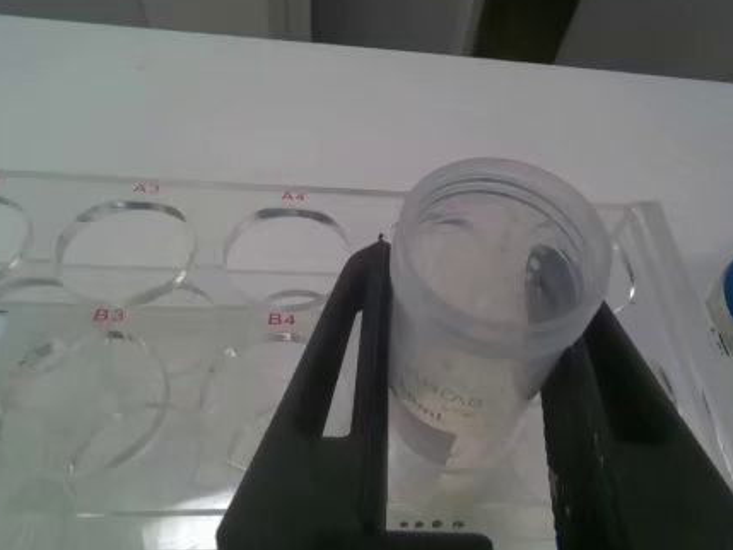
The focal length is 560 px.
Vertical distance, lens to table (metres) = 0.171
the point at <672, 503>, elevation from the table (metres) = 0.105
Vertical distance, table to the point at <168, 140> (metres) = 0.000
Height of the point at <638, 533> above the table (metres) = 0.106
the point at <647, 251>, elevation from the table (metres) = 0.066
